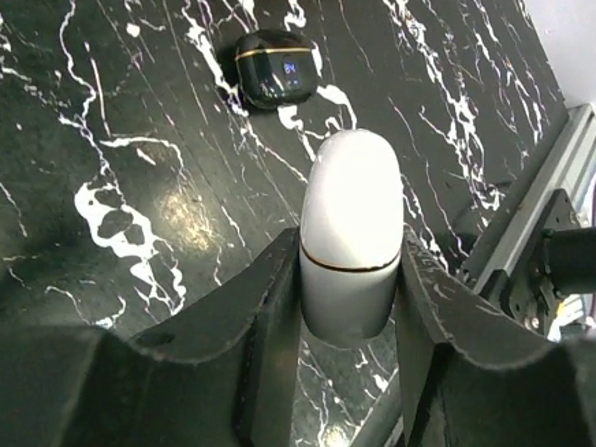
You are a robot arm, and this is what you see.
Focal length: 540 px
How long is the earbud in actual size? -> approximately 51 mm
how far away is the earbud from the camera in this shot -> approximately 112 mm
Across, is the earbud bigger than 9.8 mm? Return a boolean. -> true
